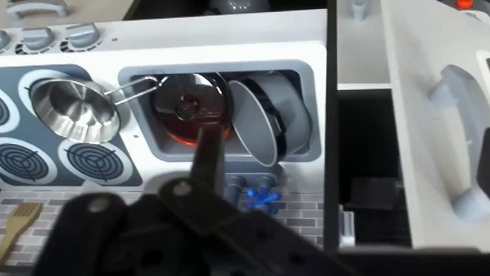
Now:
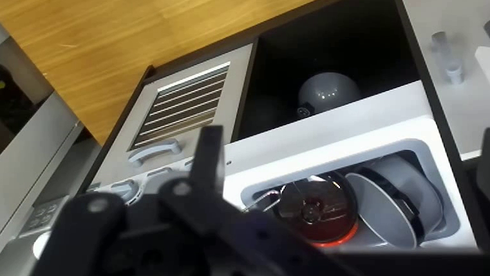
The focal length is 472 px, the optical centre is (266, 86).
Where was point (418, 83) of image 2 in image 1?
[324, 11]
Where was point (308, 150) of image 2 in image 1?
[199, 46]
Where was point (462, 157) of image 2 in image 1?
[339, 86]
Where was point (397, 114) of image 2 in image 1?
[294, 34]
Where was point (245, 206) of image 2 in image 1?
[119, 85]
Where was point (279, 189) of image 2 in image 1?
[160, 78]
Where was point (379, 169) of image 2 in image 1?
[262, 83]
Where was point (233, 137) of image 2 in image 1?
[126, 17]
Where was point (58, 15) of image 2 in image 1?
out of view
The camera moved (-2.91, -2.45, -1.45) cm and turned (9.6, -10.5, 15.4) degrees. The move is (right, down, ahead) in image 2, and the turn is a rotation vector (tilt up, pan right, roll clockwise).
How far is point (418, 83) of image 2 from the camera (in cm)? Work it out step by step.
Match in image 1: (324, 11)
Lens distortion: small
Corrected for the turn = (324, 11) rotated by (-9.6, 10.5, -15.4) degrees = (400, 64)
Disparity in y = 64 − 83 = -19 px
Pixels from centre = 64 − 86 = -22 px
Depth = (focal length × move down − pixels from centre × move ahead) / disparity = (472 × (-2.45) − (-22) × (-1.45)) / (-19) = (-1156.4 − 31.9) / (-19) = -1188.3 / (-19) = 62.5 cm
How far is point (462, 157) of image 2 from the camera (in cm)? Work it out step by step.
Match in image 1: (339, 86)
Lens distortion: small
Corrected for the turn = (339, 86) rotated by (-9.6, 10.5, -15.4) degrees = (440, 134)
Disparity in y = 134 − 157 = -23 px
Pixels from centre = 134 − 86 = 48 px
Depth = (focal length × move down − pixels from centre × move ahead) / disparity = (472 × (-2.45) − 48 × (-1.45)) / (-23) = (-1156.4 − (-69.6)) / (-23) = -1086.8 / (-23) = 47.3 cm
